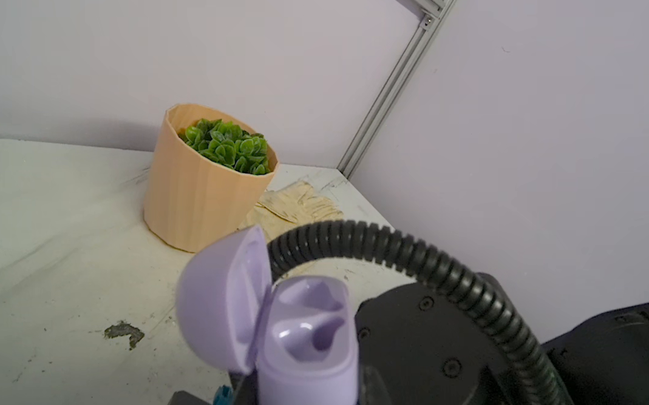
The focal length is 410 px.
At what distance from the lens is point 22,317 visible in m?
0.32

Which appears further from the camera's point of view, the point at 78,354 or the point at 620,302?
the point at 620,302

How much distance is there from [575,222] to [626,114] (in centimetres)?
17.9

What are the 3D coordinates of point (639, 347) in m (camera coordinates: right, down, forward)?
(0.131, 0.055, 0.181)

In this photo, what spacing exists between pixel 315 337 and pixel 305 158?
2.667 feet

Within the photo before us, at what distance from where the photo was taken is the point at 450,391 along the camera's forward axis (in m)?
0.14

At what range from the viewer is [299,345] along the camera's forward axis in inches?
3.43

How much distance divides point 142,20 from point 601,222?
748 millimetres

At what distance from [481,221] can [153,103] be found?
2.032ft

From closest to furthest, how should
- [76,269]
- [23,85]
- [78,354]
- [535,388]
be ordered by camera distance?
[535,388]
[78,354]
[76,269]
[23,85]

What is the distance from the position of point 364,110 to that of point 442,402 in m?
0.82

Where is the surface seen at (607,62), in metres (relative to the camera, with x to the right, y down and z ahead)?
(0.463, -0.218, 0.669)

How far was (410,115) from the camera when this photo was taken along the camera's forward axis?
89.4cm

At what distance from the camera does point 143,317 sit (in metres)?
0.38

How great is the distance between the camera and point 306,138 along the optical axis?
84.6cm

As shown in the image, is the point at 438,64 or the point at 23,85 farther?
the point at 438,64

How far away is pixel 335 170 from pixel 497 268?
14.91 inches

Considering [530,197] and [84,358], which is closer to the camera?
[84,358]

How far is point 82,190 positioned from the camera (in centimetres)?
45.9

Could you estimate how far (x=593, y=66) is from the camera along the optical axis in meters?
0.68

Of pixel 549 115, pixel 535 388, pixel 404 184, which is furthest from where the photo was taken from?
pixel 404 184

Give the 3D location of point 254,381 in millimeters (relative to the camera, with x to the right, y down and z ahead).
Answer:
(-15, 36, 92)

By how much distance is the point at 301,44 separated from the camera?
679 millimetres
